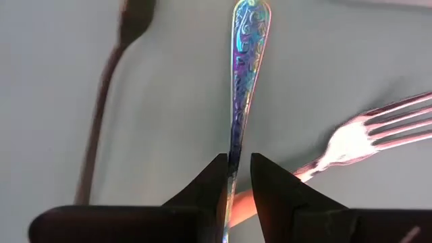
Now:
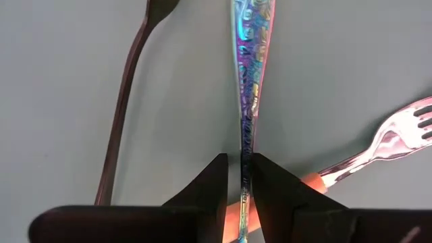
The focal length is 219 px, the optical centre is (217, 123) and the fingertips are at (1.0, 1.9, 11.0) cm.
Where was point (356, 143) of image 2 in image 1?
[313, 150]
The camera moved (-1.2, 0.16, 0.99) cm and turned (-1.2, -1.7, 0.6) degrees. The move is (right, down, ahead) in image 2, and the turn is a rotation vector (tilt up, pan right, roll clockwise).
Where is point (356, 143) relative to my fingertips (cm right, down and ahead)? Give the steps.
Same point in image 1: (313, 150)
Lens distortion: small
Corrected for the turn = (313, 150) rotated by (1.2, 1.7, -0.6) degrees = (321, 145)
Shift in x = 321 − 356 = -35 px
Pixels from centre = 321 − 217 = 104 px
Depth = (focal length × move right − pixels from centre × move ahead) ÷ shift = (219 × (-1.2) − 104 × 0.99) ÷ (-35) = (-262.8 − 102.96) ÷ (-35) = -365.76 ÷ (-35) = 10.5 cm
Right of the camera = (x − centre x) × depth ÷ focal length = (356 − 217) × 10.5 ÷ 219 = 6.7 cm
Down from the camera = (y − centre y) × depth ÷ focal length = (143 − 123) × 10.5 ÷ 219 = 1.0 cm
Offset = (right, down, depth) − fingertips = (6.7, 1.0, 10.5) − (1.0, 1.9, 11.0) = (5.7, -0.9, -0.5) cm
If I closed now, would that point be between the fingertips? no
